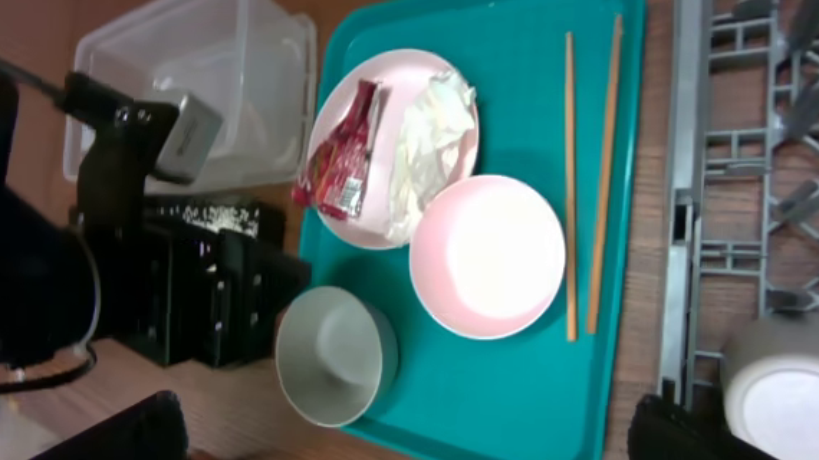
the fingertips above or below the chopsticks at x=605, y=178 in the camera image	below
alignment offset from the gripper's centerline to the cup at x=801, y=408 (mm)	right 166; down 71
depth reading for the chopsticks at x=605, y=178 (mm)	340
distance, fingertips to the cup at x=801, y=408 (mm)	197
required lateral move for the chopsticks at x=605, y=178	right
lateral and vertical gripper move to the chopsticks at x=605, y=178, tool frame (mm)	right 145; down 24
